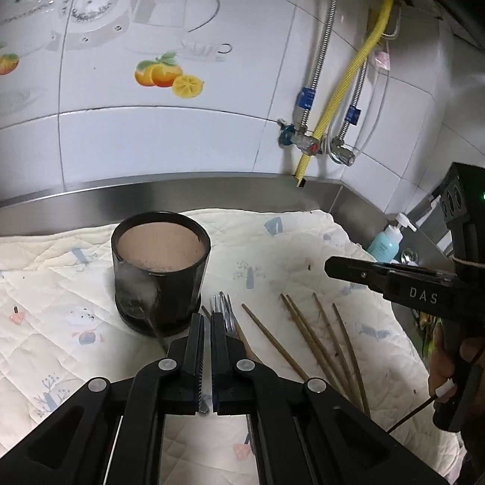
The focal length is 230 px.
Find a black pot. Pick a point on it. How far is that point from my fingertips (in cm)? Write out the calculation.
Where the fingertips would meet: at (209, 319), depth ≈ 13.1 cm
Black pot: at (166, 299), depth ≈ 22.4 cm
Ahead = object depth - fingertip depth = 22.4 - 13.1 = 9.3 cm
Right of the fingertips ≈ -4.3 cm
Down from the fingertips ≈ 0.5 cm
Total distance = √(ahead² + right² + down²) = √(9.3² + (-4.3)² + 0.5²) = 10.3 cm
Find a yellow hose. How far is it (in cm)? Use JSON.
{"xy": [332, 106], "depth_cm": 33.1}
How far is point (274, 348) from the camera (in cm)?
28.2
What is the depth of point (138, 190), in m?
0.317
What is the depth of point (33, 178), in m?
0.243
